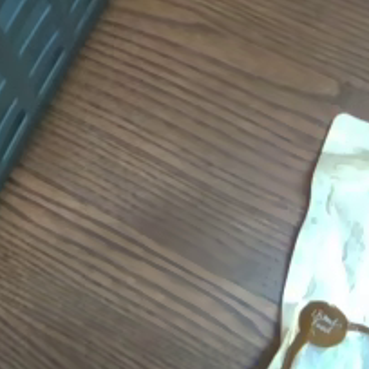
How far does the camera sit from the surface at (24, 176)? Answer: 0.317 m
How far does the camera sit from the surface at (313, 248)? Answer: 0.297 m
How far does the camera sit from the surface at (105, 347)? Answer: 0.293 m
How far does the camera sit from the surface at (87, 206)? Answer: 0.311 m
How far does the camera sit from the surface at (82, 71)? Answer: 0.330 m
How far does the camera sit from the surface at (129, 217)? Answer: 0.309 m
